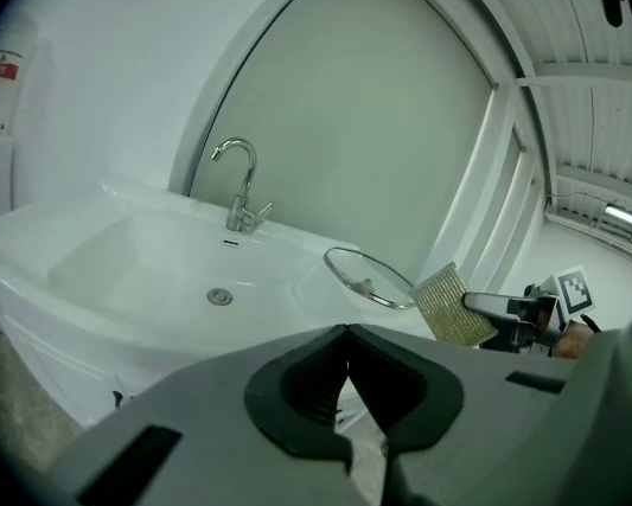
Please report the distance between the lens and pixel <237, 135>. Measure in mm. The distance between the camera and pixel <237, 135> comes out to 624 millimetres.
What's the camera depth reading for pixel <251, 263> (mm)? Looking through the camera, pixel <251, 263> is about 574 millimetres away.
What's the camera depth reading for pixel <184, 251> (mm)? From the viewpoint of this photo, pixel <184, 251> is 473 millimetres away.
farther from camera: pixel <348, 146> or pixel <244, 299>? Of pixel <348, 146> and pixel <244, 299>, the one farther from the camera is pixel <348, 146>.
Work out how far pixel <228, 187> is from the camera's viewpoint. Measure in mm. The depth of pixel <228, 187> is 700 millimetres.
